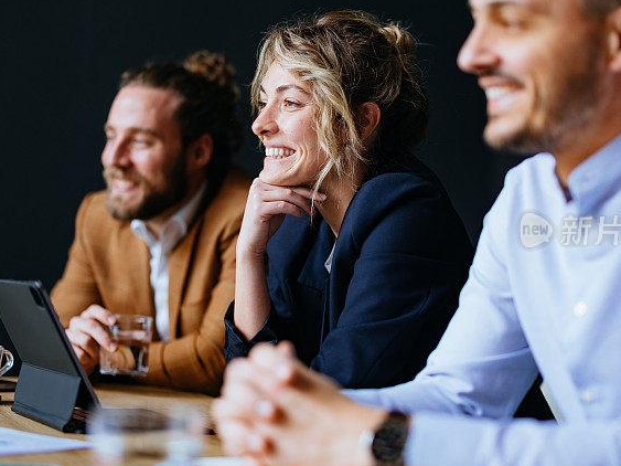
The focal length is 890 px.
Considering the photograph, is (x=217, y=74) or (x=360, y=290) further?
(x=217, y=74)

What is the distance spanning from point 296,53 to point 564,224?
93cm

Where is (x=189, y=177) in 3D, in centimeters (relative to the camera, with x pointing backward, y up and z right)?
(-299, 19, -41)

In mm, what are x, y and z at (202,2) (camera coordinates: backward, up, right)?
(-4133, 1071, -503)

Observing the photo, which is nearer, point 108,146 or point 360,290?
point 360,290

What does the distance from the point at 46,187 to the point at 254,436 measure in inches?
127

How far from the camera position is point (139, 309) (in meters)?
2.80

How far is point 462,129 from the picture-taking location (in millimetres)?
4328

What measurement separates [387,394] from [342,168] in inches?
31.3

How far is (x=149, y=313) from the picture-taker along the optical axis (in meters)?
2.80

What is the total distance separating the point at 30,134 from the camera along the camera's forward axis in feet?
12.9

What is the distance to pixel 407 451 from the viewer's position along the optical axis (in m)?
0.92

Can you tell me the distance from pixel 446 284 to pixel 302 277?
0.44m

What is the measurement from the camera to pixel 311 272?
2.07 m

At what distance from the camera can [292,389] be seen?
0.96 metres

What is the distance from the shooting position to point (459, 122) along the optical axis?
4.34m

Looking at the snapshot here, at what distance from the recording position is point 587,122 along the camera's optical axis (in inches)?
46.3

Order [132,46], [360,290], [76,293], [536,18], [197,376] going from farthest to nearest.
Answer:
[132,46] → [76,293] → [197,376] → [360,290] → [536,18]

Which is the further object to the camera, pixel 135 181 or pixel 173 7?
pixel 173 7

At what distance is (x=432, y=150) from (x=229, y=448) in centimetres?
341

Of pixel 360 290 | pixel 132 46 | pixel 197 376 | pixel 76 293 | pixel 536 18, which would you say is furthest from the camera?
pixel 132 46

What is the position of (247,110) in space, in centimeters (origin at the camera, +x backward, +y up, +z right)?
(-422, 58, -30)

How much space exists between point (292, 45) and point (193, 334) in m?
0.81
